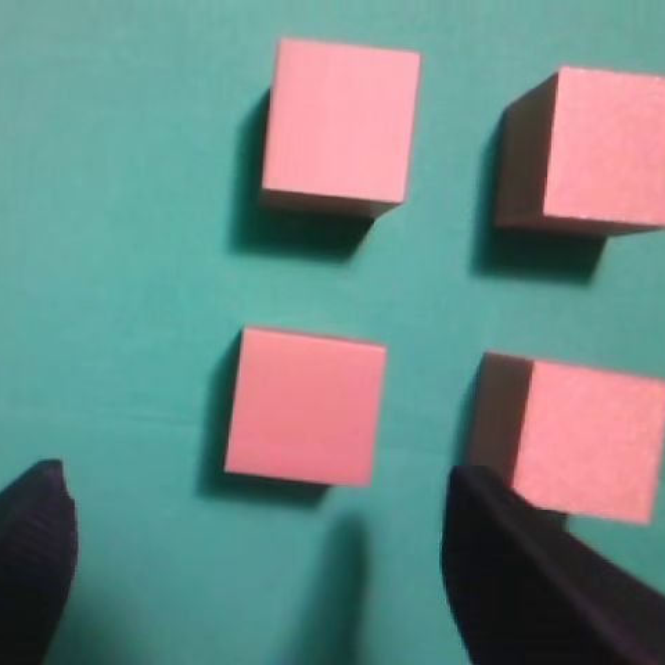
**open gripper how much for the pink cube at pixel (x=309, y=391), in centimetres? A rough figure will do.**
3

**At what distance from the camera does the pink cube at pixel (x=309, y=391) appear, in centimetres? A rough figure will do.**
14

